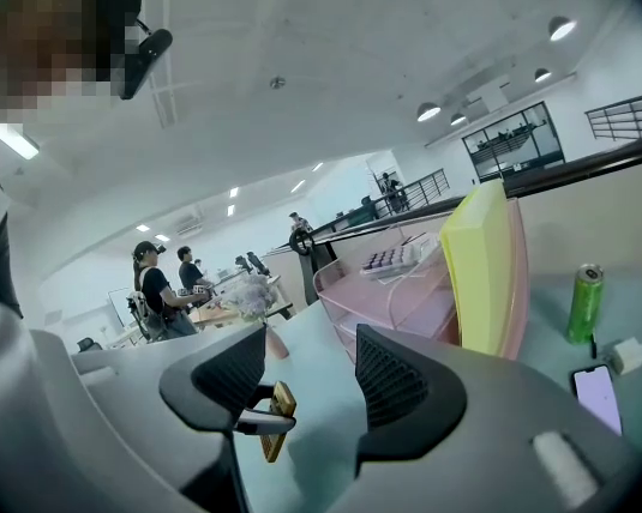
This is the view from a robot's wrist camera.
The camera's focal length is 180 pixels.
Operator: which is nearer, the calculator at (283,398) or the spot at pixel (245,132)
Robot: The calculator at (283,398)
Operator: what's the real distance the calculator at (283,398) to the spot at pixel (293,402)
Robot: Approximately 0.02m
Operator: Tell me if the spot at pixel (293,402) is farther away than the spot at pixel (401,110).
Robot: No
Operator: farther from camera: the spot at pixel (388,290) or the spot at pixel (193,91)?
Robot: The spot at pixel (193,91)
